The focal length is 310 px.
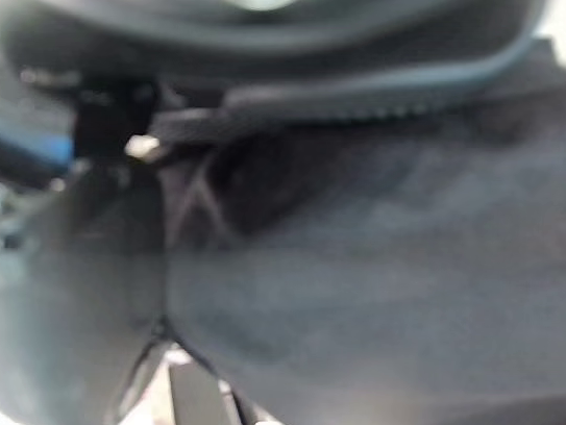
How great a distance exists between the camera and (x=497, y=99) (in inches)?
3.55

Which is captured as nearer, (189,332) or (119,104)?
(119,104)

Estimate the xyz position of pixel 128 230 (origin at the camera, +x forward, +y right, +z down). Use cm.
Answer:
(7.0, -3.4, 0.4)

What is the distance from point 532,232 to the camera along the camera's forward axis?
3.12 inches

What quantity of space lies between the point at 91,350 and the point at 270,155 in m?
0.07

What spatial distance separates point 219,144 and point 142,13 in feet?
0.14

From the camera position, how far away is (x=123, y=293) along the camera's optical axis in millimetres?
72

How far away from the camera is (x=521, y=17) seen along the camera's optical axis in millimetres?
65

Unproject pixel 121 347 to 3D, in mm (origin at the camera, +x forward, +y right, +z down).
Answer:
(75, -38, 32)

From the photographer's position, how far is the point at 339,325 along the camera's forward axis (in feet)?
0.26

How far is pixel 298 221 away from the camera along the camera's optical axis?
0.09 meters

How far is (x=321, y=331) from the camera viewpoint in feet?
0.26

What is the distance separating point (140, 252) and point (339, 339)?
0.05 m

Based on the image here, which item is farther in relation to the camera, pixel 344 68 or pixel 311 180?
pixel 311 180

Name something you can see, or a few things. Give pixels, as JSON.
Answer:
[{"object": "black garment", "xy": [400, 259]}]

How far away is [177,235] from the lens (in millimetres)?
89

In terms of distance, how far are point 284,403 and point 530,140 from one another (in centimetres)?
9.6
